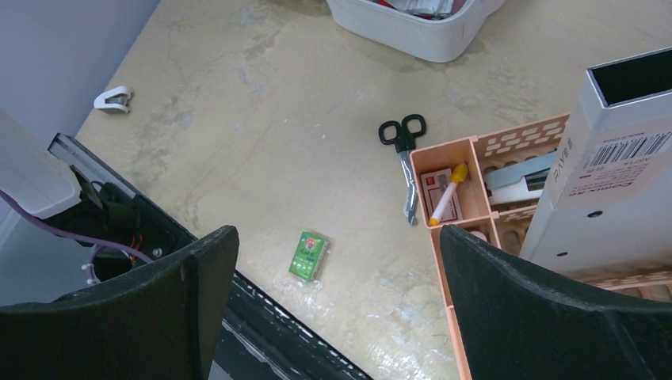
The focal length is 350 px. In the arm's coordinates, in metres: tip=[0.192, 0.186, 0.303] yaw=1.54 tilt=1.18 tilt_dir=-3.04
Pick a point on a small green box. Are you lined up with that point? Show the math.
Small green box: at (311, 249)
Spot straight below the gripper: (419, 267)
Offset right in the image ≈ -0.135 m
Offset up in the image ≈ 0.026 m
Image right, in the arm's axes = (cos(yaw), sin(yaw)) = (cos(1.54), sin(1.54)) = (0.031, 1.000)
Image up, in the arm's axes = (-sin(yaw), cos(yaw)) = (-1.000, 0.031)
Move = offset right * image right + offset up * image up = -0.135 * (0.031, 1.000) + 0.026 * (-1.000, 0.031) = (-0.030, -0.134) m
New position = tip + move = (0.192, 0.186) + (-0.030, -0.134) = (0.162, 0.052) m
Distance to move = sqrt((-0.030)^2 + (-0.134)^2) = 0.137 m
Lined up (within 0.02 m)? 0.137 >= 0.02, so no
